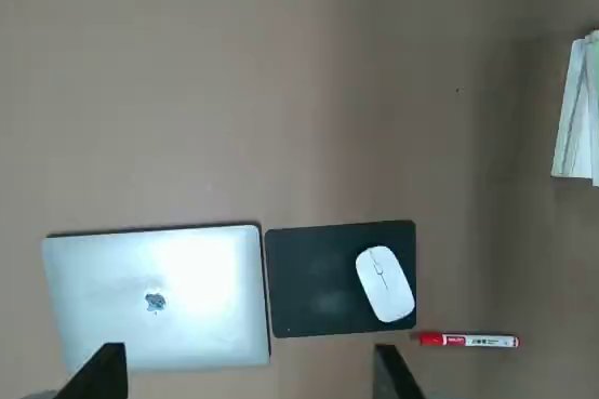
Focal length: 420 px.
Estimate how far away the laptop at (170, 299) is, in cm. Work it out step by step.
Physical span ≈ 30.5 cm
Edge pixels: (53, 306), (263, 294)
Span in pixels = √((263 - 53)² + (306 - 294)²) = 210 px
Depth = focal length · physical span / span in pixels = 420 · 30.5 / 210 = 61.0 cm
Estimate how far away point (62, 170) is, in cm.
56.8
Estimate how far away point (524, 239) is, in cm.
57.9
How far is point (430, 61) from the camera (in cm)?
53.4
